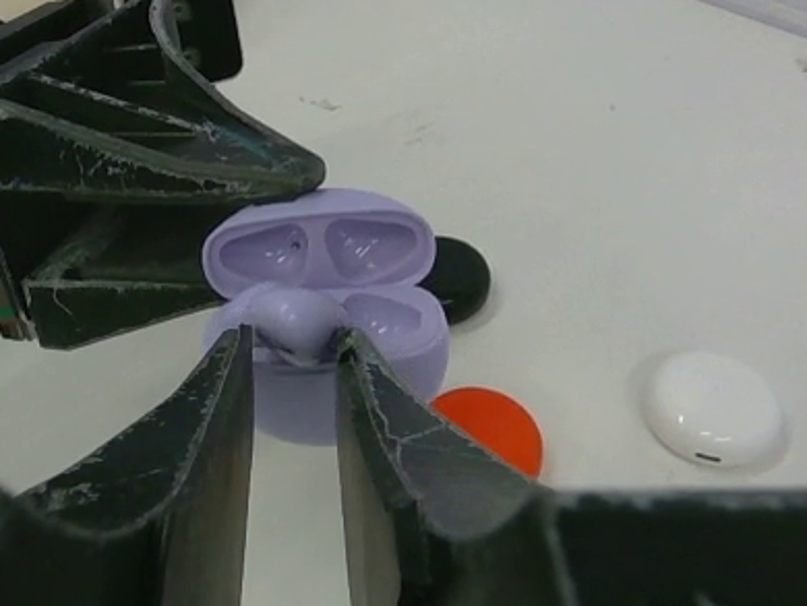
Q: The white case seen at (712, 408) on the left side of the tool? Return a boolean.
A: false
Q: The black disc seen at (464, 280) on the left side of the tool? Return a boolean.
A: false
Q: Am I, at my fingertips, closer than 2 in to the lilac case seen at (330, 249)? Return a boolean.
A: true
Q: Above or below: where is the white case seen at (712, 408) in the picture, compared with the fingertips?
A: below
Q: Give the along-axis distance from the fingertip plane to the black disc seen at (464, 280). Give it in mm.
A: 137 mm
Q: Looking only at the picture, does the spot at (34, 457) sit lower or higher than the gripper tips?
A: lower
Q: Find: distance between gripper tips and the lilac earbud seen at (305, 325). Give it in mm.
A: 5 mm
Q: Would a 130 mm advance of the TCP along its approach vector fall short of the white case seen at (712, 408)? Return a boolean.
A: false
